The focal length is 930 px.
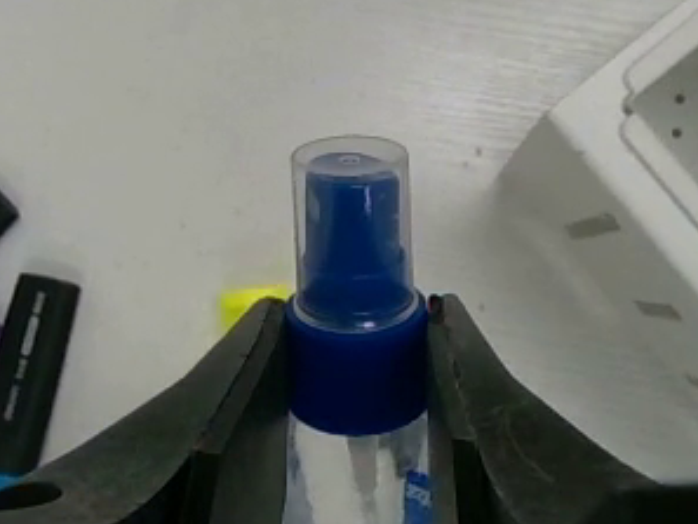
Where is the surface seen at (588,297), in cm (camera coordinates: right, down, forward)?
(8.9, 1.3, 34.4)

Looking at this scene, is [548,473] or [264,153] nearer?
[548,473]

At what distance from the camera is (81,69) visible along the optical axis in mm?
360

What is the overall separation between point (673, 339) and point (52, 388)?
22.0cm

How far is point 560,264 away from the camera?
0.34 m

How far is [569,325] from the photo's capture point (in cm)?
34.4

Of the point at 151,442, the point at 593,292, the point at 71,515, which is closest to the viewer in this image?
the point at 71,515

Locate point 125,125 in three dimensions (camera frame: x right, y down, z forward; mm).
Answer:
(-85, -53, 358)

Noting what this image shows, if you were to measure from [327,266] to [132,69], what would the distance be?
24.9 cm

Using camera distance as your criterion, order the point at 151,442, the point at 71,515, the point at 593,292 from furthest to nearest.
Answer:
the point at 593,292 > the point at 151,442 > the point at 71,515

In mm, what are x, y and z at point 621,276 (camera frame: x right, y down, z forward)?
(82, 4, 275)

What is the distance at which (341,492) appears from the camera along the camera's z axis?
0.470 ft

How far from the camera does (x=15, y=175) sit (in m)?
0.36

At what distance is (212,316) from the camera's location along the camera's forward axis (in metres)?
0.35

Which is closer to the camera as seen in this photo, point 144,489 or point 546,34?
point 144,489

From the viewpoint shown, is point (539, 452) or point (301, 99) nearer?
point (539, 452)

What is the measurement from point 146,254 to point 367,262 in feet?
0.78

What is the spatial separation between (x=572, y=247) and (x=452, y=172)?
53 millimetres

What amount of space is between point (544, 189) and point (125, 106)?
16.6 cm

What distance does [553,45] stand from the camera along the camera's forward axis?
0.34 metres

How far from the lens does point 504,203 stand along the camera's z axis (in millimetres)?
346

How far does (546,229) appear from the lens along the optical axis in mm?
343

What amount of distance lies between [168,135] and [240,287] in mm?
65
